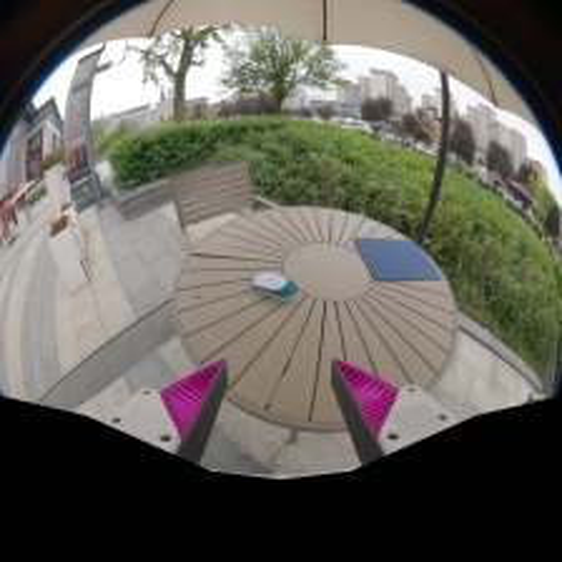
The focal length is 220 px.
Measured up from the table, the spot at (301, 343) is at 0.0 in.
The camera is 14.0 in above the table.
